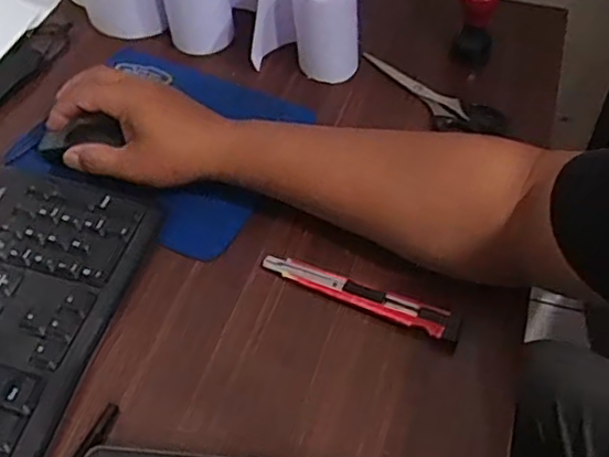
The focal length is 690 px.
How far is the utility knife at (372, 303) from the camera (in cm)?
48.4
